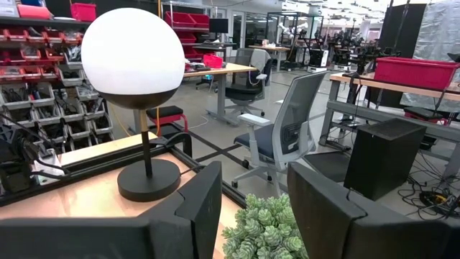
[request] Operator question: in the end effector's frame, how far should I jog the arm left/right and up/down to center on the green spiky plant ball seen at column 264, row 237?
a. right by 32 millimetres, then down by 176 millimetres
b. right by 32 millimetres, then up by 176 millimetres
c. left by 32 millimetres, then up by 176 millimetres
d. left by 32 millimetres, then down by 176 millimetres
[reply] a. right by 32 millimetres, then down by 176 millimetres
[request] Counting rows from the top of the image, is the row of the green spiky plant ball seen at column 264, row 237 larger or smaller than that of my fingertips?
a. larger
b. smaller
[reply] a. larger
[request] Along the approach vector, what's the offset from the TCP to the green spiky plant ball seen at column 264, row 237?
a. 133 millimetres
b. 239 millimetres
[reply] a. 133 millimetres
